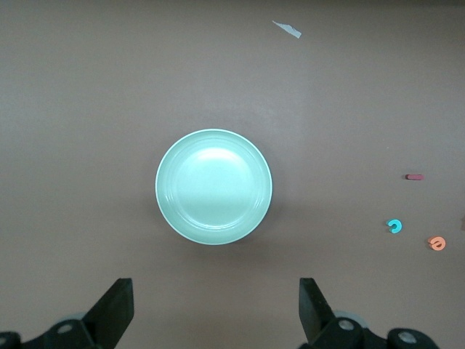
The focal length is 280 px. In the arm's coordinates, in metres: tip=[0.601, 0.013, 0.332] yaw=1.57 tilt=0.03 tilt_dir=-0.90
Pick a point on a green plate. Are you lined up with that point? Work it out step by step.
Green plate: pixel (213, 187)
Where the gripper would land: (234, 192)
Error right in the picture ≈ -0.036 m
Error up in the picture ≈ 0.009 m
Picture right, in the arm's axes = (cos(yaw), sin(yaw)) = (cos(1.57), sin(1.57)) = (0.001, 1.000)
Picture up, in the arm's axes = (-sin(yaw), cos(yaw)) = (-1.000, 0.001)
Move = error right * picture right + error up * picture up = -0.036 * (0.001, 1.000) + 0.009 * (-1.000, 0.001) = (-0.009, -0.036) m
New position = tip + move = (0.601, 0.013) + (-0.009, -0.036) = (0.592, -0.023) m
Distance to move = sqrt((-0.009)^2 + (-0.036)^2) = 0.037 m
Lined up (within 0.02 m)? 0.037 >= 0.02, so no
